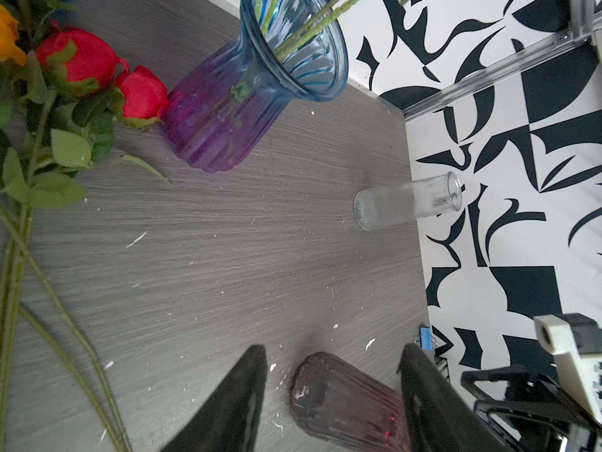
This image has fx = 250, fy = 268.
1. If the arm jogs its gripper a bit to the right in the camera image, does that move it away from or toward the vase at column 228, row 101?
Away from.
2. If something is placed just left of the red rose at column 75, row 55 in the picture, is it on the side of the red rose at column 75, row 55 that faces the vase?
No.
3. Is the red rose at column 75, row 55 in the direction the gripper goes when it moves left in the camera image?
Yes.
